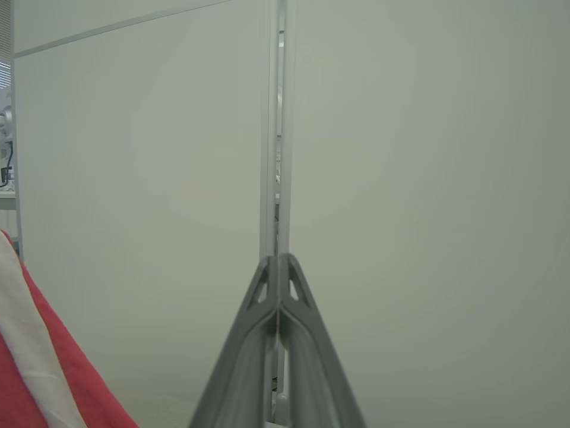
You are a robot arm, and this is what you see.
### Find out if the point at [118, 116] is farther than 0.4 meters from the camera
Yes.

